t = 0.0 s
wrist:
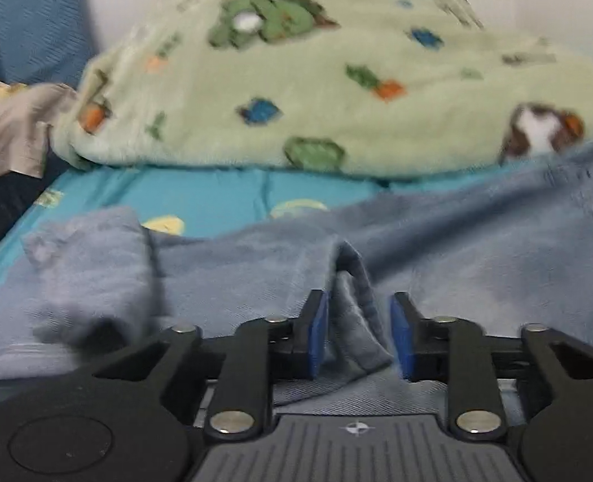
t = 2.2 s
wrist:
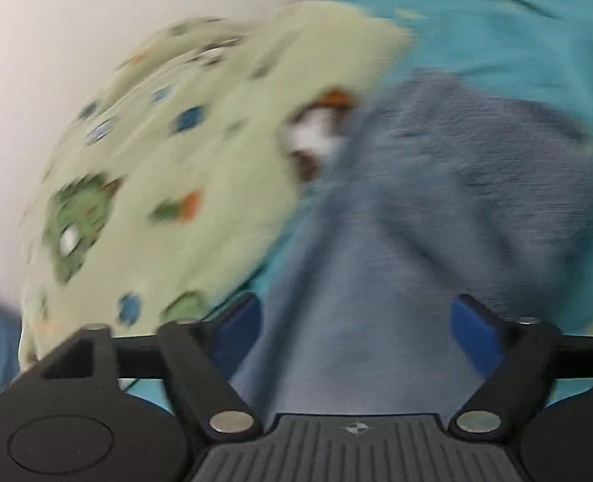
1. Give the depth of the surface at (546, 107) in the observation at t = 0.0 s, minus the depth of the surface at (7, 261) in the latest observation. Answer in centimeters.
-65.0 centimetres
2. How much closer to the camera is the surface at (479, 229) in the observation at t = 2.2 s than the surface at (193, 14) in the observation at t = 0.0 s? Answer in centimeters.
42.9 centimetres
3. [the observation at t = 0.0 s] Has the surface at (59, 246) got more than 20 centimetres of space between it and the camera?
Yes
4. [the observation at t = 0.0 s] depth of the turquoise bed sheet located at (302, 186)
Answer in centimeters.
46.3 centimetres
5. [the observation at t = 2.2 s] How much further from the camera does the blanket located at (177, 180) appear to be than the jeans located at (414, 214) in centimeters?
31.7 centimetres
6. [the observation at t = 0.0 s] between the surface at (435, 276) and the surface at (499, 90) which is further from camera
The surface at (499, 90)
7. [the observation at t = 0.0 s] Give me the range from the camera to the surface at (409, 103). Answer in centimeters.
46.2 centimetres
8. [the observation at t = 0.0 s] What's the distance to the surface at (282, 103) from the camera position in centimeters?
50.9 centimetres
